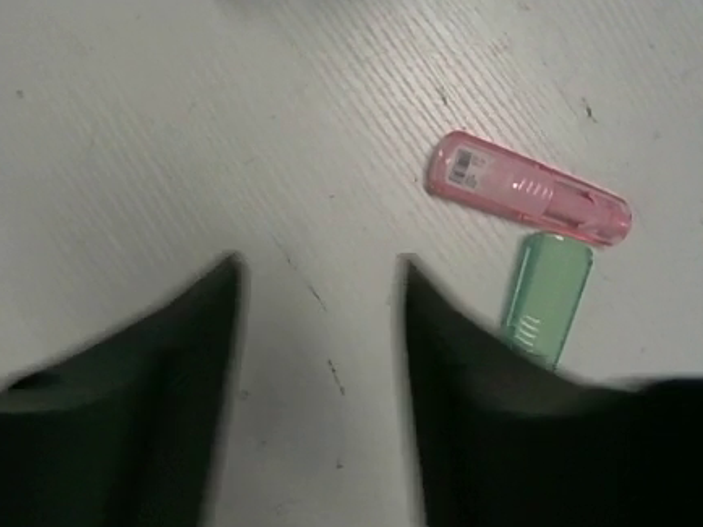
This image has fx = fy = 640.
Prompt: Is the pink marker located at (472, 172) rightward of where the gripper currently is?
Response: Yes.

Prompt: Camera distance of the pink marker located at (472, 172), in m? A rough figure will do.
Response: 0.25 m.

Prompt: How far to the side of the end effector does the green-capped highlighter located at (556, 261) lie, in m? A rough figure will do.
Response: Right: 0.09 m.

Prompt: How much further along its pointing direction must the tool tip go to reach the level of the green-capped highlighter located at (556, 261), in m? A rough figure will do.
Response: 0.06 m.

